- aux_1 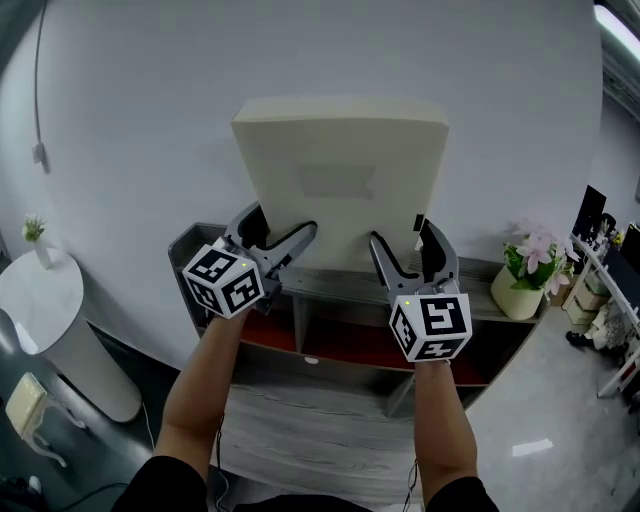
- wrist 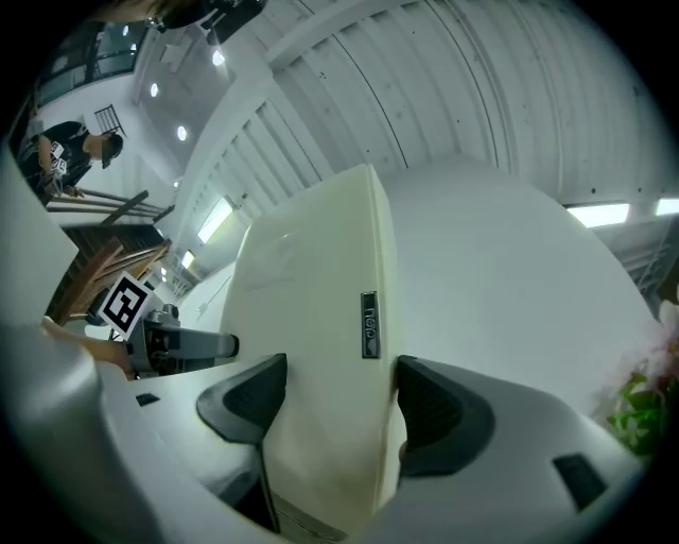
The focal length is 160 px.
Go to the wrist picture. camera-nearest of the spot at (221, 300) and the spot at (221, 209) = the spot at (221, 300)
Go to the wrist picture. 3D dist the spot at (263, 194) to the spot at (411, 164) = 1.651 metres
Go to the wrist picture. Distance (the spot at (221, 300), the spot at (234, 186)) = 1.586 metres
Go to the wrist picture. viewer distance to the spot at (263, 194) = 1.748 metres
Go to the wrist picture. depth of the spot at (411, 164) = 1.169 metres
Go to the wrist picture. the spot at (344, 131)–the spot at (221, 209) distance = 1.582 metres
